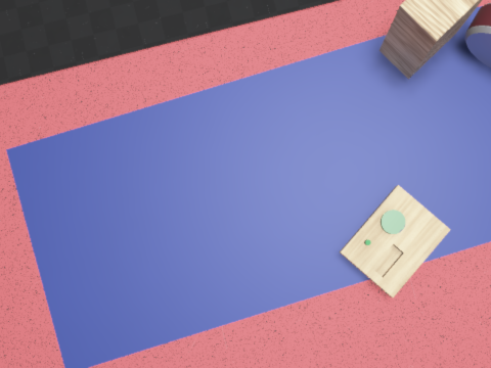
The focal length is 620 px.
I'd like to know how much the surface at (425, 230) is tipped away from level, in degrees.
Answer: 0
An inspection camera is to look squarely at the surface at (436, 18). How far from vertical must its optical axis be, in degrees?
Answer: 0
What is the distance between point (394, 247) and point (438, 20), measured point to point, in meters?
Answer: 0.223
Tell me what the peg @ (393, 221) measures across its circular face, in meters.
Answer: 0.024
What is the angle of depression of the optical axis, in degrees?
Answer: 83
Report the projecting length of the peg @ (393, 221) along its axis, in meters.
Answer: 0.007
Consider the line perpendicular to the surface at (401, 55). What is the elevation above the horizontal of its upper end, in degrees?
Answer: 0
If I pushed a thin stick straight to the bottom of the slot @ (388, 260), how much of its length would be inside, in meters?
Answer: 0.010
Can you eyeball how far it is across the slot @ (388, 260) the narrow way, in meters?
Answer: 0.014
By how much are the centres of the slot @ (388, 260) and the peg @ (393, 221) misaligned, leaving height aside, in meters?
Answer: 0.038
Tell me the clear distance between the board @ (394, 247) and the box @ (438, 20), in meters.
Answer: 0.111
